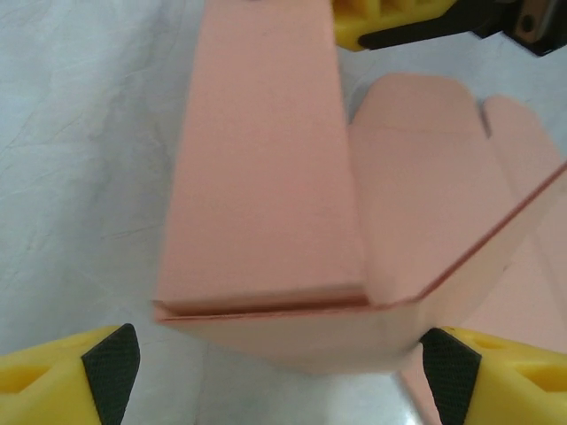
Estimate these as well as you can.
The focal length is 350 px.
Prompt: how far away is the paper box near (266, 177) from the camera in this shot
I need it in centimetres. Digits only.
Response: 7.3

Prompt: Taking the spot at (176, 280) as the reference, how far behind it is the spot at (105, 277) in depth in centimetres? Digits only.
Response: 8.8

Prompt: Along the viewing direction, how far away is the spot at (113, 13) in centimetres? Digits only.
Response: 24.6

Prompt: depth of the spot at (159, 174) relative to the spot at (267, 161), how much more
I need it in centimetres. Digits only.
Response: 11.1

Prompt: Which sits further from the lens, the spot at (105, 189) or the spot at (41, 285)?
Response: spot at (105, 189)

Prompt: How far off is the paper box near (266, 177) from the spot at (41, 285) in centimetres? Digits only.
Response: 13.2

